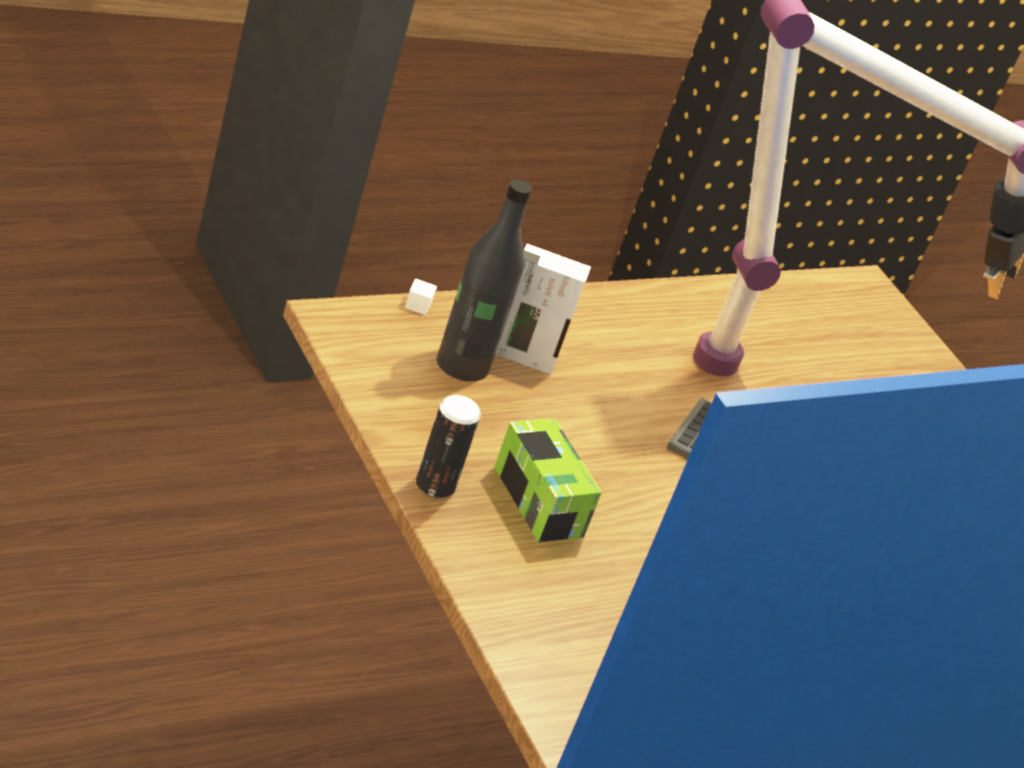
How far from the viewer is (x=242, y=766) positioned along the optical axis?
3.404 meters

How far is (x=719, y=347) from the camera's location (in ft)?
9.846

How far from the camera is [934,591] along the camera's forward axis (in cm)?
234.7

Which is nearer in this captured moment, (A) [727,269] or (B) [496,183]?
(A) [727,269]

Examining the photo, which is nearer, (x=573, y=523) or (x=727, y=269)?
(x=573, y=523)

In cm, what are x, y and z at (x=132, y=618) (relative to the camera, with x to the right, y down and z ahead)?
(-65.5, 40.5, 359.1)

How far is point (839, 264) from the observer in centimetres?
485.5

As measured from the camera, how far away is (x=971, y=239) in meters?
5.412

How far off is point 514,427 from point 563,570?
0.199 meters

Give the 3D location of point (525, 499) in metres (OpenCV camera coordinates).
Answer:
(0.017, 0.147, 2.650)

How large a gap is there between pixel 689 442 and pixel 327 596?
1.121m

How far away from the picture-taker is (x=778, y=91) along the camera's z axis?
2.718 m

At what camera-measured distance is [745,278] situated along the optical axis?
2.908 meters

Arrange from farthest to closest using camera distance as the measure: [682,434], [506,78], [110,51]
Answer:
[506,78], [110,51], [682,434]

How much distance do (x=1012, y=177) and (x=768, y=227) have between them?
0.368m

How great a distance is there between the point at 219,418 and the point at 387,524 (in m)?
0.404

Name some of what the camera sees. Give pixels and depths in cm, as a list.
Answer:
- cube (420, 297): 292.4 cm
- can (448, 446): 258.5 cm

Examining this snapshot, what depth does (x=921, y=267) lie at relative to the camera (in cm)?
523.3
